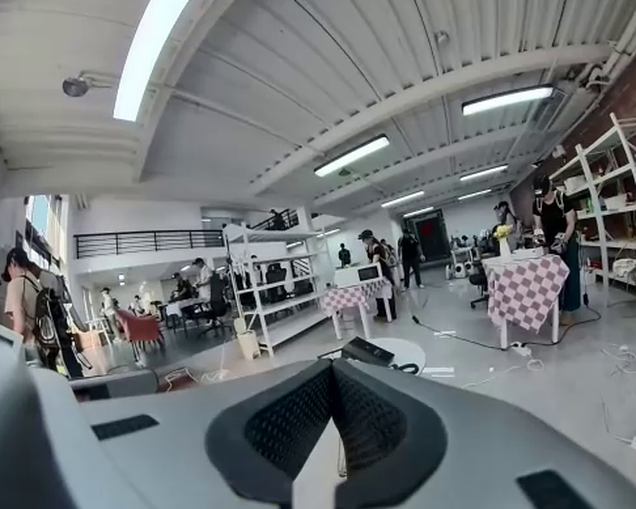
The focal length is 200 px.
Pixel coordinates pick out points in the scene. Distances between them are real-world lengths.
Query: What's the spatial distance between the spot at pixel (x=405, y=139) and the spot at pixel (x=261, y=148)?
Result: 2.26 m
Query: What's the spatial distance between the spot at pixel (x=203, y=317) and the spot at pixel (x=187, y=128)?
Result: 3.06 m
Query: What's the spatial distance between the spot at pixel (x=258, y=135) and the spot at pixel (x=284, y=165)?
Result: 0.70 m
Query: Estimate depth: the spot at pixel (x=203, y=317).
Result: 3.37 m
Query: Depth of the spot at pixel (x=187, y=128) from the viewer?
Result: 1.81 m
Query: I want to know how far the spot at pixel (x=405, y=139) is from the camera.
Result: 2.86 m
